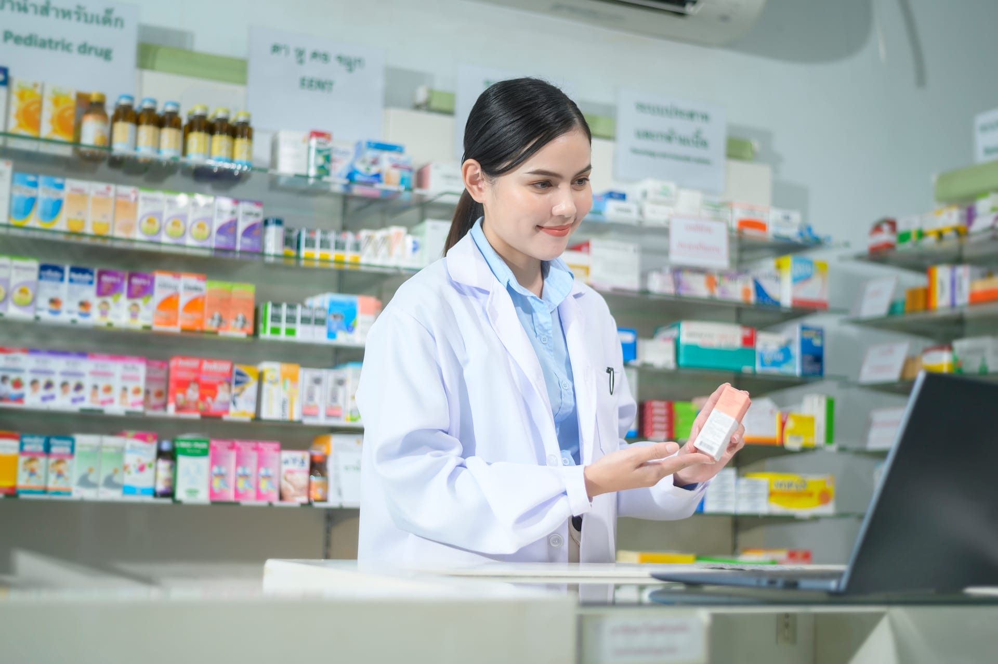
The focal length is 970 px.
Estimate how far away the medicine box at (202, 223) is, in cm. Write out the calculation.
Edge pixels: (203, 194), (198, 246)
Physical span: about 21.7 cm
Span in the image = sqrt((203 - 198)^2 + (246 - 194)^2) = 52 px
Distance from the camera = focal length * physical span / span in the image = 970 * 21.7 / 52 = 404.8 cm
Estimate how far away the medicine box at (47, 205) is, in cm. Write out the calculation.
Edge pixels: (52, 176), (47, 228)
Physical span: about 20.8 cm
Span in the image = sqrt((52 - 47)^2 + (228 - 176)^2) = 52 px
Distance from the camera = focal length * physical span / span in the image = 970 * 20.8 / 52 = 388.0 cm
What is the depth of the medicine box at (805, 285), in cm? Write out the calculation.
Edge pixels: (800, 256), (800, 307)
Physical span: about 27.0 cm
Span in the image = 307 - 256 = 51 px
Distance from the camera = focal length * physical span / span in the image = 970 * 27.0 / 51 = 513.5 cm
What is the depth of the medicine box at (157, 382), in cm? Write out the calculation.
Edge pixels: (157, 360), (155, 412)
Physical span: about 21.4 cm
Span in the image = sqrt((157 - 155)^2 + (412 - 360)^2) = 52 px
Distance from the camera = focal length * physical span / span in the image = 970 * 21.4 / 52 = 399.2 cm
